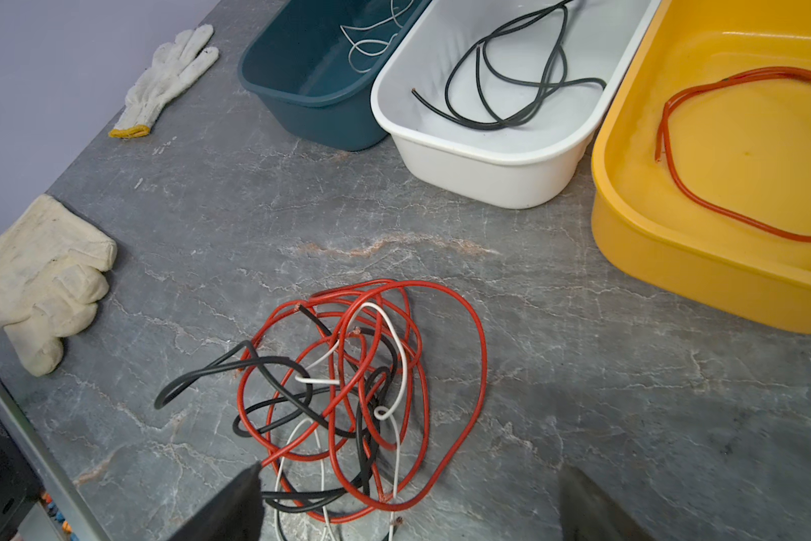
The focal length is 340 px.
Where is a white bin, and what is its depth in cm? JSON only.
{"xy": [510, 168], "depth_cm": 20.8}
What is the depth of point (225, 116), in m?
0.420
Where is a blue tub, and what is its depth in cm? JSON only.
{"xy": [294, 68], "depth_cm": 37.3}
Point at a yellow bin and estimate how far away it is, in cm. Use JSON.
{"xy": [780, 146], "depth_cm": 22.4}
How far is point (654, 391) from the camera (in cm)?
19.3
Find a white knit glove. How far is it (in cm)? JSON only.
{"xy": [176, 68], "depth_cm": 49.0}
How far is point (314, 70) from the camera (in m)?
0.389
